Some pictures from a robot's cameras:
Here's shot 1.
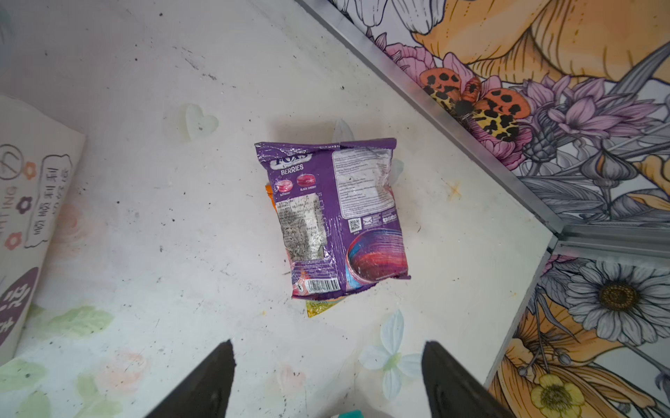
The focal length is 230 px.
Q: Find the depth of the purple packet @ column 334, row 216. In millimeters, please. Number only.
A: 217
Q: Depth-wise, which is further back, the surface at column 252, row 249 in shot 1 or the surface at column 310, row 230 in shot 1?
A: surface at column 252, row 249 in shot 1
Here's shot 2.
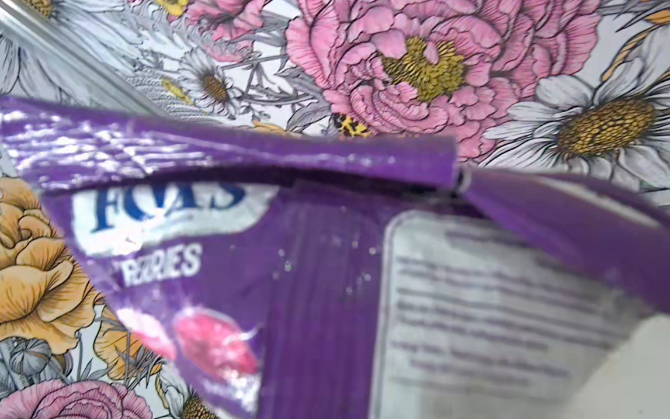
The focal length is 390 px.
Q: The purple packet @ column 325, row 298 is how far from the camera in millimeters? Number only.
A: 64
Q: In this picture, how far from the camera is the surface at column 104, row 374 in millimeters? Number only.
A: 633
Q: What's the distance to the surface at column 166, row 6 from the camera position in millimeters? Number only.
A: 543
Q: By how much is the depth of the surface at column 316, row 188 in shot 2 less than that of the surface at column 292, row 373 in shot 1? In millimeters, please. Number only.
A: 215
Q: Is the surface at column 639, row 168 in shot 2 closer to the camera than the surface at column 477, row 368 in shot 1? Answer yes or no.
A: No.
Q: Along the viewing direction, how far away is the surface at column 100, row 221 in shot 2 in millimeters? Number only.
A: 71
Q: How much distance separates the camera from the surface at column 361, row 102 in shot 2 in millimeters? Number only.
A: 578
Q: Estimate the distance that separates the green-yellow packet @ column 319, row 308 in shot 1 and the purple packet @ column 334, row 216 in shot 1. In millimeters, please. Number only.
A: 116
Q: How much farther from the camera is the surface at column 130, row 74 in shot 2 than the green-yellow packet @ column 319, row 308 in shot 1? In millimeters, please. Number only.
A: 409
